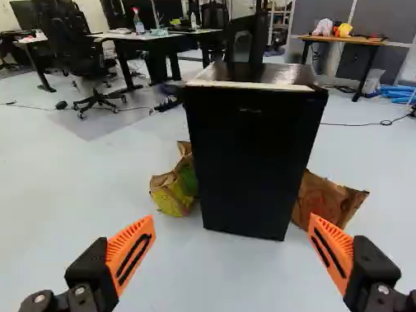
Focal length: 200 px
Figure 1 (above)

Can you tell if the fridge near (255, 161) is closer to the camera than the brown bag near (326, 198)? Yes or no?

Yes

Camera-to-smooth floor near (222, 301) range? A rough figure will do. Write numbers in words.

Seventy-eight centimetres

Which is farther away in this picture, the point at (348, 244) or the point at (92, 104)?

The point at (92, 104)

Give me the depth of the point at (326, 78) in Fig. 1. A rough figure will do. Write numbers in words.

Three hundred sixteen centimetres

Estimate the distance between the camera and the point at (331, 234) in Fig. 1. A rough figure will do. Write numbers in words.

Thirteen centimetres

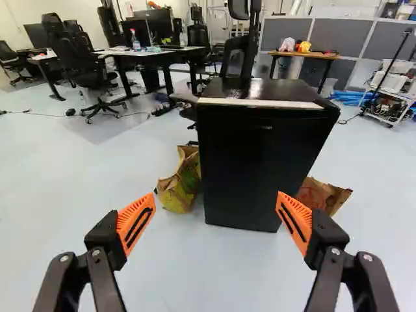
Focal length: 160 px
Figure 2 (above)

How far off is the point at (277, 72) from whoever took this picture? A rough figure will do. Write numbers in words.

Three hundred centimetres

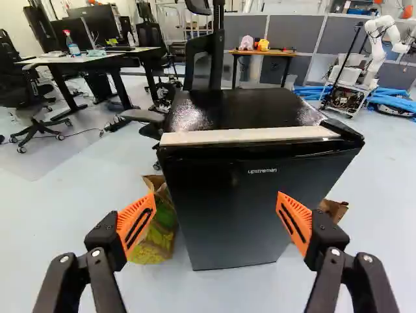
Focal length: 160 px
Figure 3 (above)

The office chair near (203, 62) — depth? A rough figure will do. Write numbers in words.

Seventy-three centimetres

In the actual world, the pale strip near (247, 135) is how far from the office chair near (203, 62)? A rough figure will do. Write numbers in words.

Fifty-seven centimetres

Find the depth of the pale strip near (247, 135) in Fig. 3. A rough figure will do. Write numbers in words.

Thirty-six centimetres

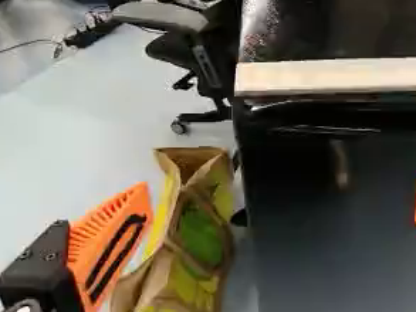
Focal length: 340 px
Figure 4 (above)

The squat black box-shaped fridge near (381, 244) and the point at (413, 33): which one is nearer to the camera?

The point at (413, 33)

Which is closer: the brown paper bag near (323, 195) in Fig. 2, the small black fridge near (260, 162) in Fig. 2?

The small black fridge

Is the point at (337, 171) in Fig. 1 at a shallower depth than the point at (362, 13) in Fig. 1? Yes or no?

Yes

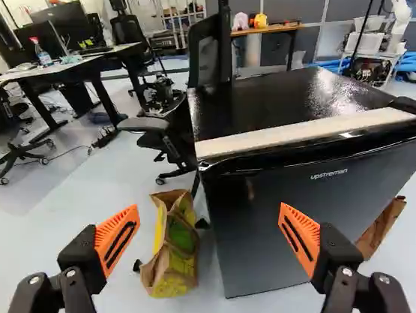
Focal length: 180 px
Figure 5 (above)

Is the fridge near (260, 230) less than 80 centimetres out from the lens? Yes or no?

Yes

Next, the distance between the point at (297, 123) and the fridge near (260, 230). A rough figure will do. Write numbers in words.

Twenty-five centimetres

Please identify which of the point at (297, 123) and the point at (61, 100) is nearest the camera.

The point at (297, 123)

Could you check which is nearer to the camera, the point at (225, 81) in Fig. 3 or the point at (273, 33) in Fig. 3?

The point at (273, 33) in Fig. 3

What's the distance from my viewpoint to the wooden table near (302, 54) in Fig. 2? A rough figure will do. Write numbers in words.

Two hundred twenty-nine centimetres

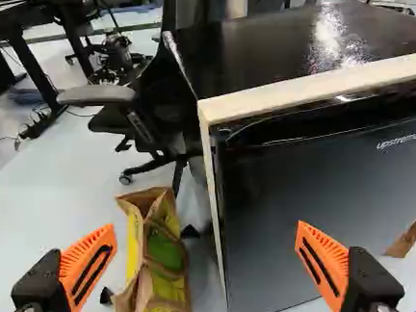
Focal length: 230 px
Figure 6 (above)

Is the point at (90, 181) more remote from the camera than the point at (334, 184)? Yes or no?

Yes

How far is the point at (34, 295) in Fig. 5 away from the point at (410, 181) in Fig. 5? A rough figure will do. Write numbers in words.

One hundred seventy-two centimetres

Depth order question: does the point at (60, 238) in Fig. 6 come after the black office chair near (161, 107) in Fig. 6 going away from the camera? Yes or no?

Yes

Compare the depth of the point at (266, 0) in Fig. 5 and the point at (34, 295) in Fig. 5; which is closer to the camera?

The point at (34, 295) in Fig. 5

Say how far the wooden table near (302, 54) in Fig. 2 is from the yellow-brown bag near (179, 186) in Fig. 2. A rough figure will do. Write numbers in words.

Two hundred sixty-nine centimetres

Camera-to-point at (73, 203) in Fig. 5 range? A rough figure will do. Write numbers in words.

One hundred thirty-one centimetres

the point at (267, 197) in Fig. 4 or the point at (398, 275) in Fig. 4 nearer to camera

The point at (267, 197) in Fig. 4

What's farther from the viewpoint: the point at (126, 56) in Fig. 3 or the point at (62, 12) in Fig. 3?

The point at (62, 12) in Fig. 3

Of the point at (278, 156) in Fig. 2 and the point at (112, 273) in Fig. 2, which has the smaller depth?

The point at (112, 273) in Fig. 2

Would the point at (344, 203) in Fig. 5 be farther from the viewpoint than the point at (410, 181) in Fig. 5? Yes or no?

No

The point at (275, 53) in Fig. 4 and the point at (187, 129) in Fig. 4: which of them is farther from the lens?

The point at (187, 129) in Fig. 4

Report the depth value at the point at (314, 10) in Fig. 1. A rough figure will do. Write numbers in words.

Two hundred seventy-seven centimetres

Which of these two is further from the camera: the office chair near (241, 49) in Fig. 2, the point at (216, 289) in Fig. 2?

The office chair near (241, 49) in Fig. 2

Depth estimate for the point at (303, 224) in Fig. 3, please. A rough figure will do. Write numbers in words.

Thirteen centimetres

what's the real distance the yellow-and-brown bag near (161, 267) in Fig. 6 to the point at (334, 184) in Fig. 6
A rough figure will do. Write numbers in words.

Sixty-one centimetres

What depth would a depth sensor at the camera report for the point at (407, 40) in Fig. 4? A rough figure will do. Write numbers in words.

Thirty-three centimetres

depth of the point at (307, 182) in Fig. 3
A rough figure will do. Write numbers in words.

Forty-one centimetres

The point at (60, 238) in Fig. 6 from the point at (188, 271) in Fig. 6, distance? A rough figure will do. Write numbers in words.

Sixty-four centimetres

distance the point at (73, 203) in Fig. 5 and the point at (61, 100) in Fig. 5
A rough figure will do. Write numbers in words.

Three hundred thirty-four centimetres

